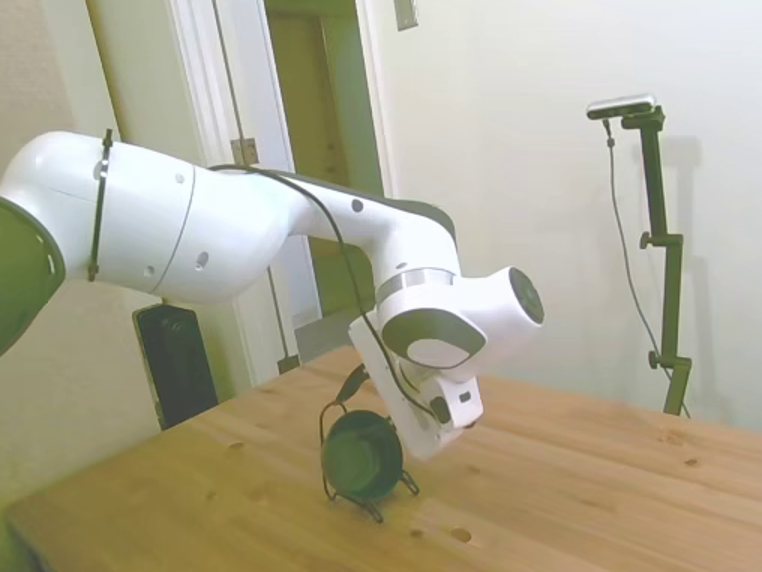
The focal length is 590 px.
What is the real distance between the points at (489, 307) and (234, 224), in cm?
26.5
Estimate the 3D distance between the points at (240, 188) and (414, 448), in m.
0.405
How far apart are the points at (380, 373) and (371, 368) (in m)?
0.016
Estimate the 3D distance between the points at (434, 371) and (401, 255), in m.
0.148
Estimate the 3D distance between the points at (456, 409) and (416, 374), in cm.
6.1
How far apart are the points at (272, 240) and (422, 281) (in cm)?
16.4
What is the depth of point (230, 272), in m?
0.454
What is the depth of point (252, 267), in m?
0.467
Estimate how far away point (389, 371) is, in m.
0.746
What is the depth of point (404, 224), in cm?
62.5
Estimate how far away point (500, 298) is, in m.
0.603
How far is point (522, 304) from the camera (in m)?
0.607
